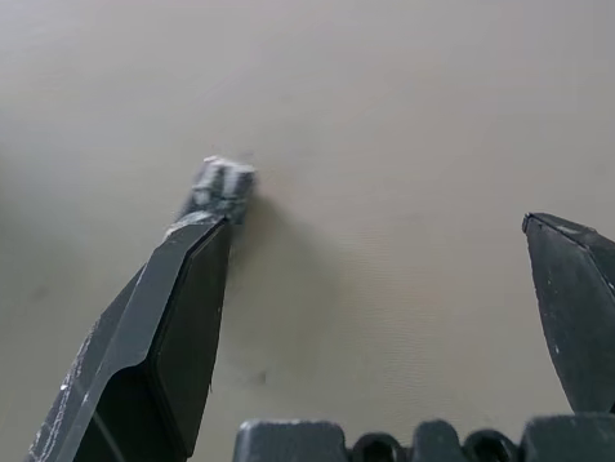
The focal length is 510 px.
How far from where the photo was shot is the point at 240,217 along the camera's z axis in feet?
0.514

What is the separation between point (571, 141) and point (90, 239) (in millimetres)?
161

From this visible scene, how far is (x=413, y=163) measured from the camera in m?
0.166

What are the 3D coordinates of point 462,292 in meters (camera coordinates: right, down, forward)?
(0.047, 0.018, 0.151)

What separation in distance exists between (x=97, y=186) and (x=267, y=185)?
2.12 inches

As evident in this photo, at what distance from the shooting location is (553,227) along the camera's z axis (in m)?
0.103

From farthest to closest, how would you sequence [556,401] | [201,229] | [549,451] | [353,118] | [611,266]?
[353,118]
[556,401]
[201,229]
[611,266]
[549,451]

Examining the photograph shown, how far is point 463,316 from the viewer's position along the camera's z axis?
149mm

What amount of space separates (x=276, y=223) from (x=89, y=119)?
2.93 inches

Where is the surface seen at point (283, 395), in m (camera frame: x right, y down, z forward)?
(-0.006, 0.045, 0.142)

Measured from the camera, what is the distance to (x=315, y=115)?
0.568 feet

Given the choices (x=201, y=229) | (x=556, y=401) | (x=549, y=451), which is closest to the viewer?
(x=549, y=451)

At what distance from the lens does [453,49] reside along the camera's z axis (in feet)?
0.600

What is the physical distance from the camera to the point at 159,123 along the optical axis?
0.173 m

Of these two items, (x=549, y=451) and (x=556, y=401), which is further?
(x=556, y=401)

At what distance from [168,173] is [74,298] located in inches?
1.83

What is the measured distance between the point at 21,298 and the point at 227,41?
109mm

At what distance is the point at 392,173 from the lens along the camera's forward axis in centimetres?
16.5

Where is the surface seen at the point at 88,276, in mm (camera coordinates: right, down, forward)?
(-64, 13, 154)

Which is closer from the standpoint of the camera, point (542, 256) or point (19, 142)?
point (542, 256)

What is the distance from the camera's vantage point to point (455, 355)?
0.145 meters

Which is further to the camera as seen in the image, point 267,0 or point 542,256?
point 267,0
